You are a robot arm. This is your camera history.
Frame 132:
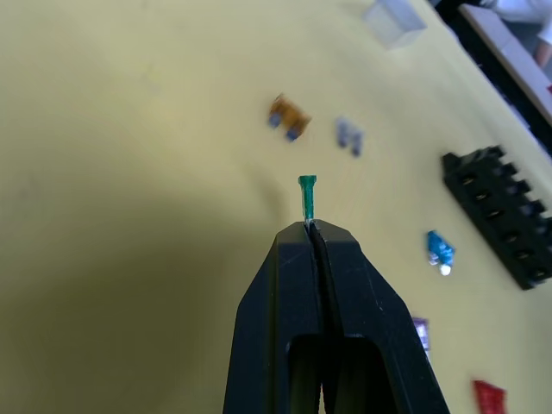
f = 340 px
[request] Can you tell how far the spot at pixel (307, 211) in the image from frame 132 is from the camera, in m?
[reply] approximately 0.122 metres
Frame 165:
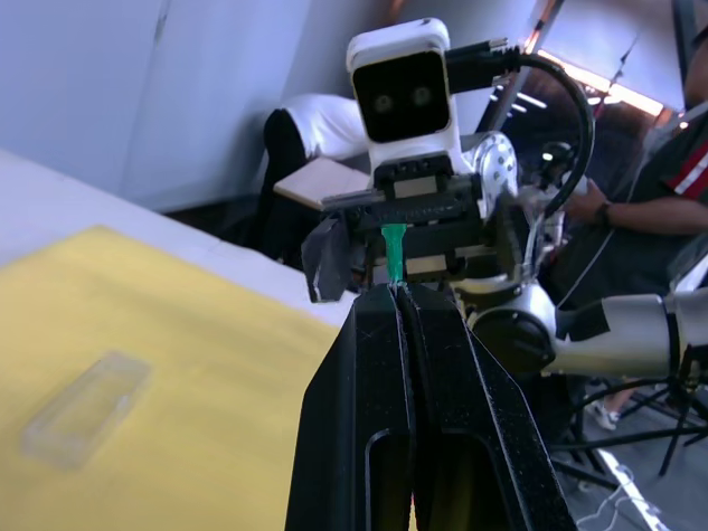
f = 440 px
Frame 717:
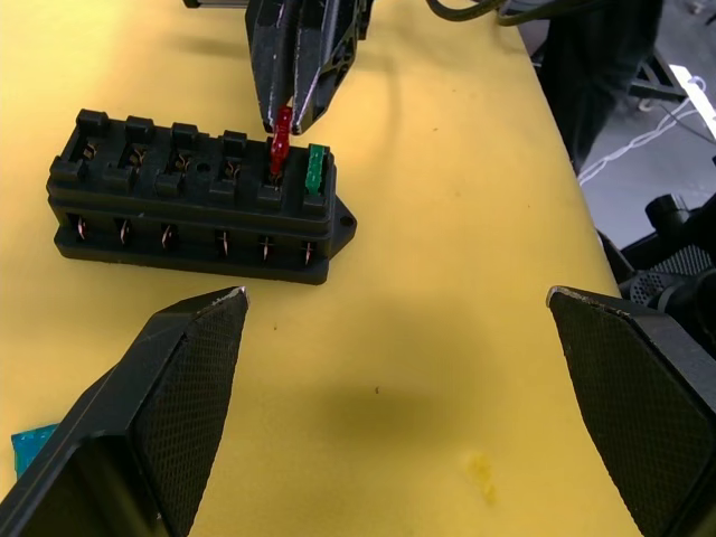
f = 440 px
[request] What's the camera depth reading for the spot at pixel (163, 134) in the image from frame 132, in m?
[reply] approximately 0.119 metres
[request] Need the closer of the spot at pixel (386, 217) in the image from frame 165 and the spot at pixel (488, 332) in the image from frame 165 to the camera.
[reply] the spot at pixel (386, 217) in the image from frame 165
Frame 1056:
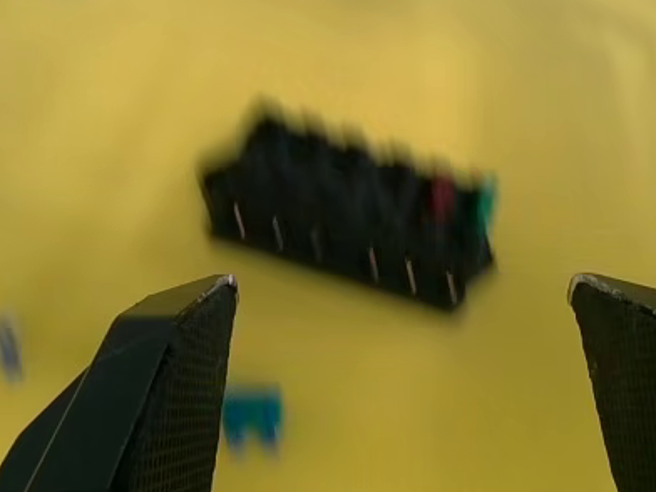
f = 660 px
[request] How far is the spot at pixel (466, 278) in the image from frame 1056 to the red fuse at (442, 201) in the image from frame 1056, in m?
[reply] approximately 0.027 metres
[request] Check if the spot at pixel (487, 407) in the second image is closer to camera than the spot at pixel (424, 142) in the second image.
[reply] yes
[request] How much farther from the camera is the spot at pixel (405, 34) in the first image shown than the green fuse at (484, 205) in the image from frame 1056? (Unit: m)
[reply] 0.092 metres
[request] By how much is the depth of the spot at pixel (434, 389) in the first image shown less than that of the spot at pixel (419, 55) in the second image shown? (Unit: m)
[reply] 0.134 metres
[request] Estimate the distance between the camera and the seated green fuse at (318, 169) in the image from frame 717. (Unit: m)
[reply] approximately 0.150 metres
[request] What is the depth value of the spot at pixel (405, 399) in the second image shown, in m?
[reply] approximately 0.061 metres
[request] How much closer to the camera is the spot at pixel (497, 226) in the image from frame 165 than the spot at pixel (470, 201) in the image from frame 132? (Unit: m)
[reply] 0.034 metres
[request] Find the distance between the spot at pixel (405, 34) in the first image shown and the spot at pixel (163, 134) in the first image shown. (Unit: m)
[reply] approximately 0.296 metres
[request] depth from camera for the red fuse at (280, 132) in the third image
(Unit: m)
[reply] approximately 0.141 metres
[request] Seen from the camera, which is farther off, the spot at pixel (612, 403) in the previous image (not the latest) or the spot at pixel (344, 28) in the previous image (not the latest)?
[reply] the spot at pixel (344, 28) in the previous image (not the latest)
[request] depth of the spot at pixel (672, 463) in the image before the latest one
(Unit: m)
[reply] approximately 0.063 metres
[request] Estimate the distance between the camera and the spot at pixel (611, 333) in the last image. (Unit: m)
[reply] approximately 0.089 metres
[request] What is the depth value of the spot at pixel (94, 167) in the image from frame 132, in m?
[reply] approximately 0.100 metres
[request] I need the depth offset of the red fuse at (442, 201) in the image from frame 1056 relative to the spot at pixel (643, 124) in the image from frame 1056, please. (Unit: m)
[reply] approximately -0.115 metres
